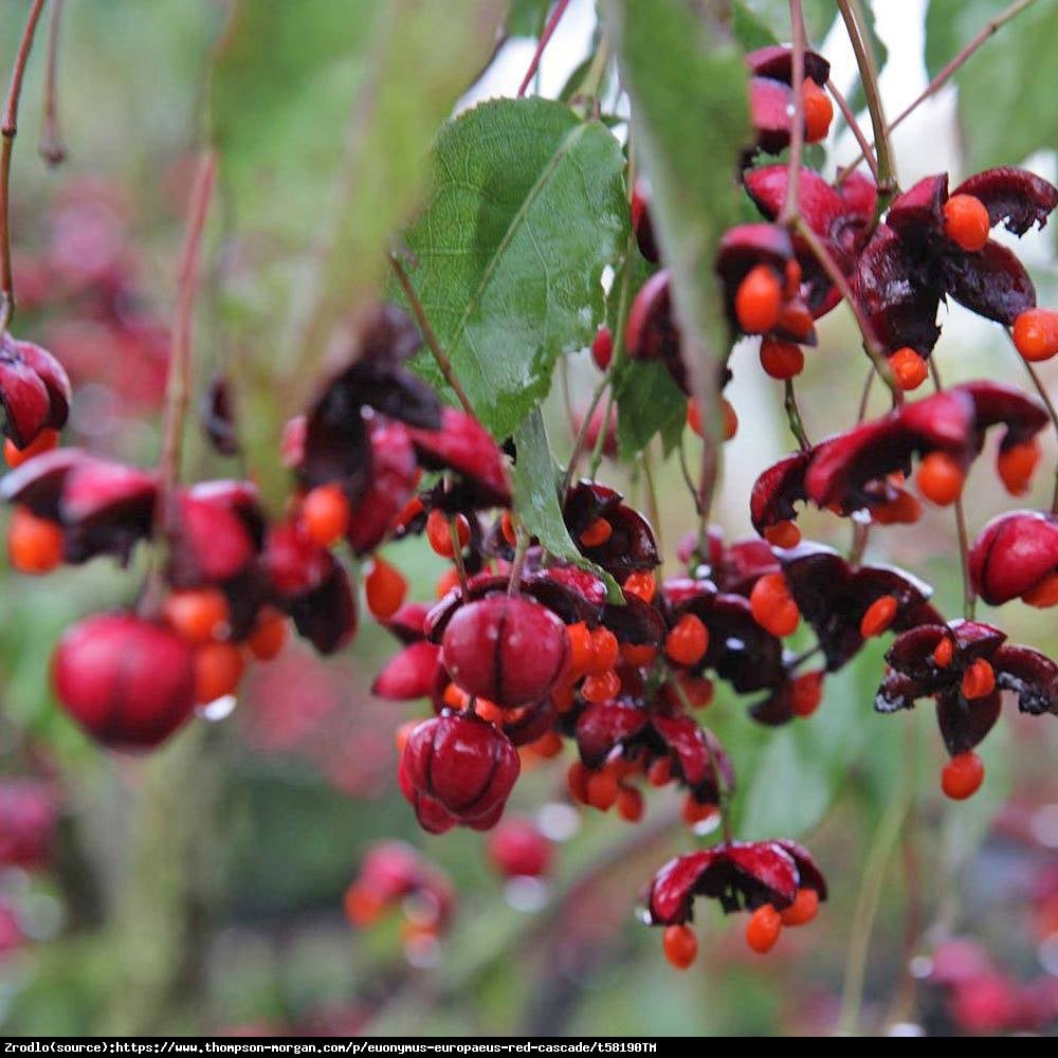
Query: The red stem near column 184, row 339, length end to end? Round it.
Result: 0.03 meters
Query: The red stem near column 184, row 339 is how far from the camera? Round it.
Result: 0.17 meters
Query: Could you estimate how far the red seed capsule near column 125, row 679 is from the camera? Round it.
Result: 0.17 meters
Query: How far away from the viewer does the green leaf near column 517, row 248 sit? Round it.
Result: 0.23 meters
Query: Distance from the red stem near column 184, row 339 to the red seed capsule near column 125, row 679? Round it.
Result: 0.03 meters
